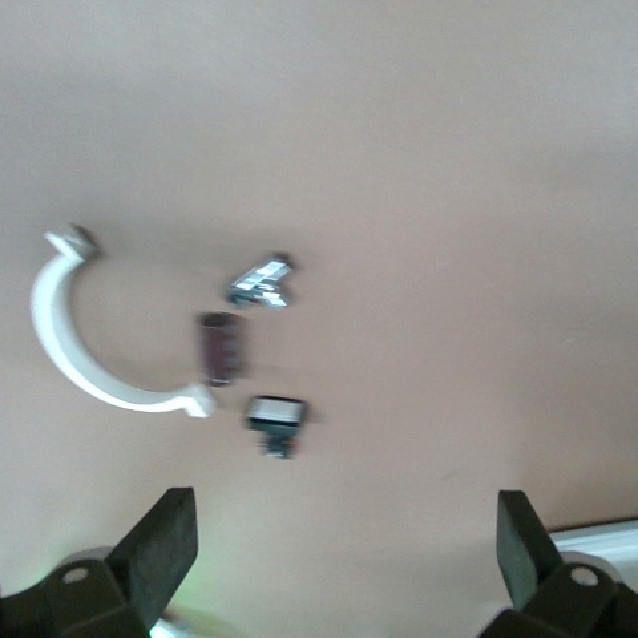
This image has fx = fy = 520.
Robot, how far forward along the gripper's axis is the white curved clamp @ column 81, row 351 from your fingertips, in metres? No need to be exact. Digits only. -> 0.32
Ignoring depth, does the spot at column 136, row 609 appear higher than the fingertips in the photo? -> no
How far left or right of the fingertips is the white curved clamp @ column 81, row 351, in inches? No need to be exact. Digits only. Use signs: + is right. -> -11
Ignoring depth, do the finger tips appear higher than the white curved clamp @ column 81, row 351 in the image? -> no
